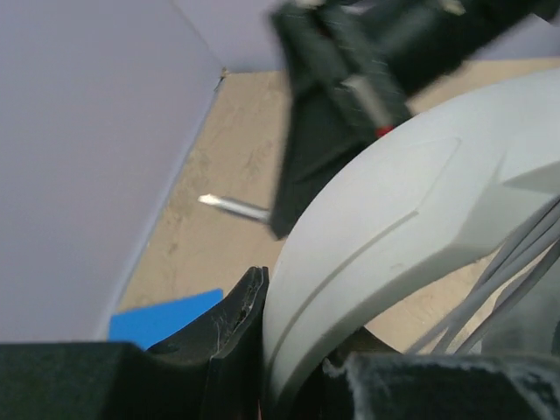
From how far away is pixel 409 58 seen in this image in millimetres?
182

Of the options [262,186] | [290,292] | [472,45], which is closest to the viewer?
[290,292]

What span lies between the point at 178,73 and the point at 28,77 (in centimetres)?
27.8

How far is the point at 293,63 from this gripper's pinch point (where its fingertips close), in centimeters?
11.5

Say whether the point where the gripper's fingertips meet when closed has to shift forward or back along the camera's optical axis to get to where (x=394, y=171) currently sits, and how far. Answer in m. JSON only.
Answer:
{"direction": "back", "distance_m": 0.076}

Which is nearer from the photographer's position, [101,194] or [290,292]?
[290,292]

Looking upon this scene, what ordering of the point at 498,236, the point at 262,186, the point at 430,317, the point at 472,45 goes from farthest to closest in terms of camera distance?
the point at 262,186, the point at 430,317, the point at 472,45, the point at 498,236

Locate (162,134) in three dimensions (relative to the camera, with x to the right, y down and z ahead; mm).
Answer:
(-236, -152, 777)

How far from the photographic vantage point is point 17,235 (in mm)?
592

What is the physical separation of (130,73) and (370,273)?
750 millimetres

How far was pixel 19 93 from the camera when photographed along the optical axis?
57.4 cm

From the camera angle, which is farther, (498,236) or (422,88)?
(422,88)

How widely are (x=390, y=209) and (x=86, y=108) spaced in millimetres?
699

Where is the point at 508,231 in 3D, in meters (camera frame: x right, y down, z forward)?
(0.037, 0.003, 0.057)

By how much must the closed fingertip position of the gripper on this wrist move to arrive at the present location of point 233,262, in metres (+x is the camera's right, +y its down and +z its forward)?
(-0.078, 0.058, 0.471)

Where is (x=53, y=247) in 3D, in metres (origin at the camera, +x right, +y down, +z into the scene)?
(-0.367, 0.061, 0.636)

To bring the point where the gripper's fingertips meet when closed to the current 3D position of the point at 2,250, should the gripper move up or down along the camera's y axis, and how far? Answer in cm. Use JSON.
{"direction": "down", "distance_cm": 3.4}

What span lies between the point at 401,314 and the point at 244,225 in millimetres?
296

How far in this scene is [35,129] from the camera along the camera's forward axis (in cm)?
59.6

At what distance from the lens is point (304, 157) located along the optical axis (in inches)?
8.46

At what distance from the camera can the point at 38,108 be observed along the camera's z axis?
59.6cm

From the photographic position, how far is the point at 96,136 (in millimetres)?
672

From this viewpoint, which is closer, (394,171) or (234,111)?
(394,171)

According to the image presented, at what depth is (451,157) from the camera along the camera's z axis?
0.211 ft

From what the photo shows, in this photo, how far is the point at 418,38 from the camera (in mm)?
179

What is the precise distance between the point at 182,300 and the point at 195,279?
0.04 metres

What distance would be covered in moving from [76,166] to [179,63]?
0.988 ft
